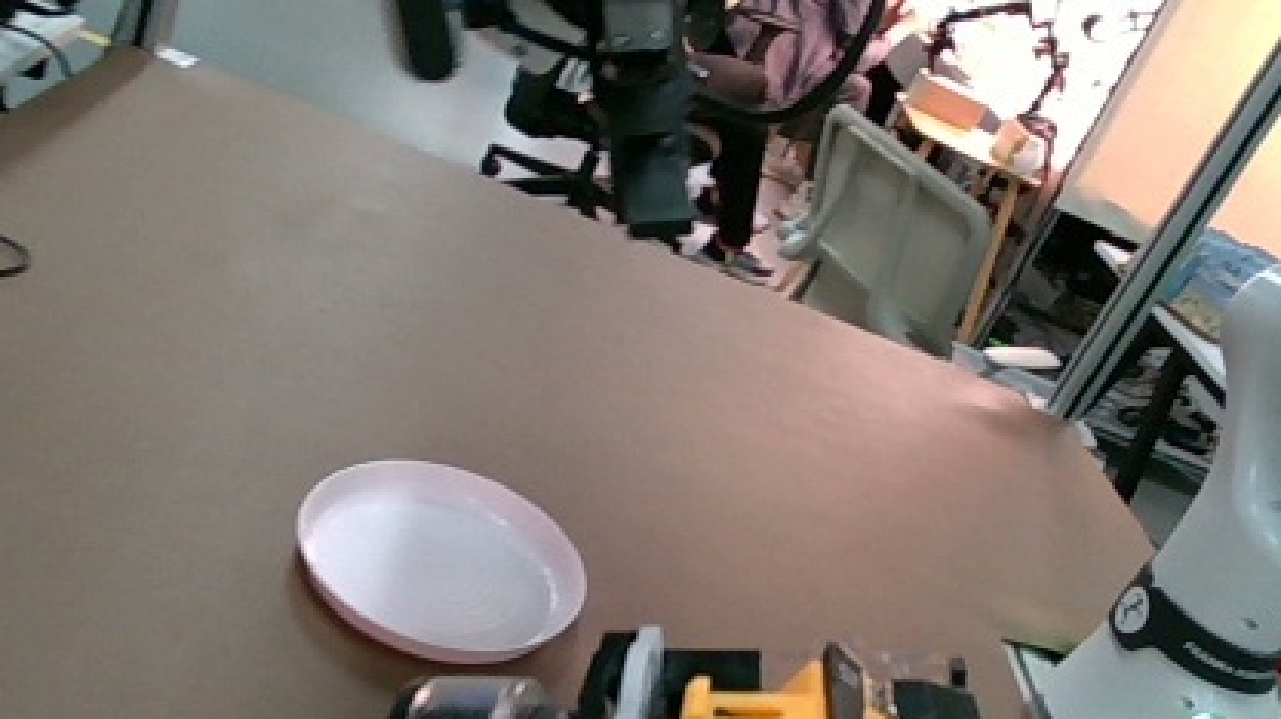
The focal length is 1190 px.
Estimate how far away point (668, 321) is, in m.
1.28
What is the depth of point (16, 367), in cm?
75.3
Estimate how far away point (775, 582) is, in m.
0.94
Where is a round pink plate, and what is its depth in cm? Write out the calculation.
Position in the image: (443, 557)
Opposite edges: (299, 517), (579, 610)
Apparent size = √((579 - 299)² + (610 - 517)²) = 295 px
Physical size ≈ 18.3 cm
Distance = focal length · physical size / apparent size = 1190 · 18.3 / 295 = 73.8 cm
